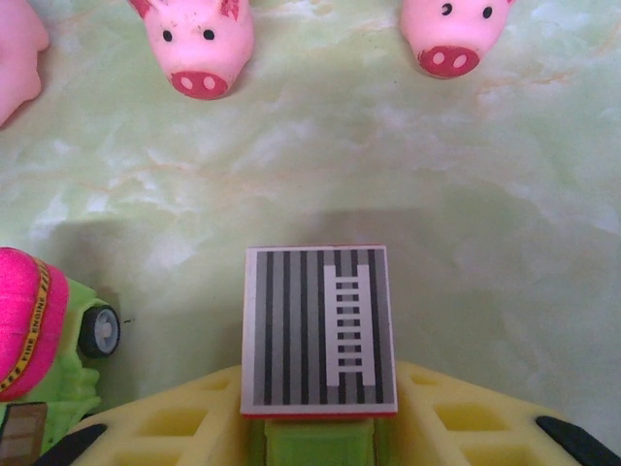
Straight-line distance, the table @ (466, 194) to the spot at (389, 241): 2.7 centimeters.
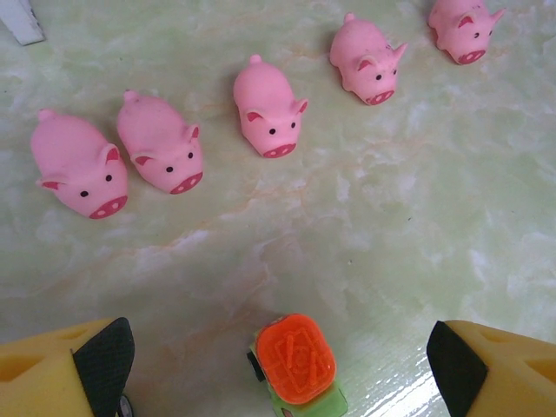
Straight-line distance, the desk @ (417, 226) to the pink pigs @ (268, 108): 10.2 centimeters.
